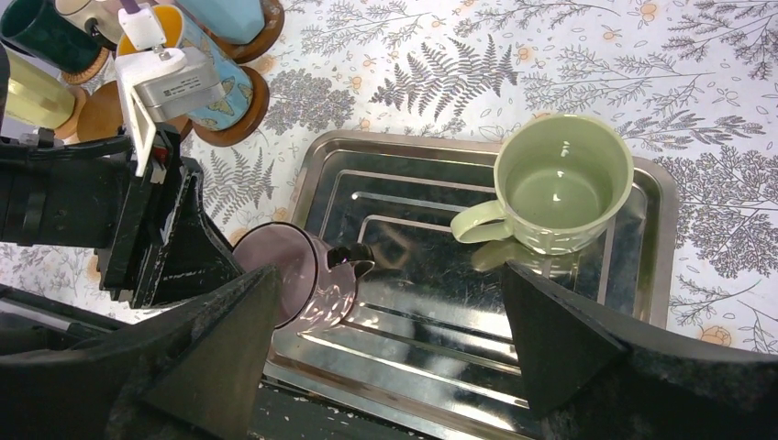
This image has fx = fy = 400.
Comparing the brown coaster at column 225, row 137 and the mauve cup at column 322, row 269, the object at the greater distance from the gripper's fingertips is the brown coaster.
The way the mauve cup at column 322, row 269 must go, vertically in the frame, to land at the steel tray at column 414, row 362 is down.
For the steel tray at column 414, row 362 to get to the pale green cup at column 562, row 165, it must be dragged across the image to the right.
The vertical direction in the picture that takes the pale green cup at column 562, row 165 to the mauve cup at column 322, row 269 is down.
